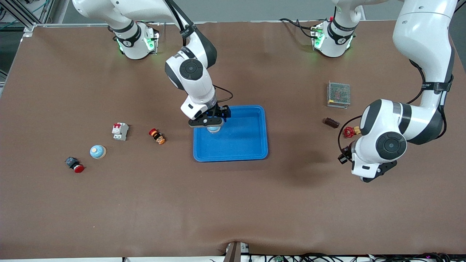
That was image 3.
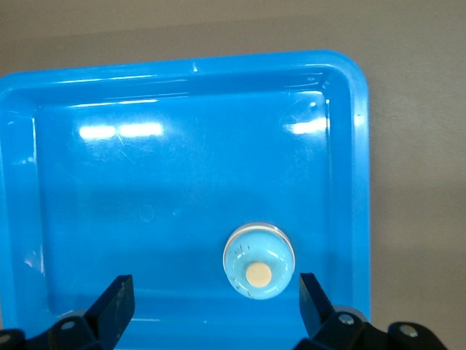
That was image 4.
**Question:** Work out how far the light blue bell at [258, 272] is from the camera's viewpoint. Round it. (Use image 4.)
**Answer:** 9 inches.

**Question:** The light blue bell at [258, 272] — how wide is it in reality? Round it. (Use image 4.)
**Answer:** 2 inches.

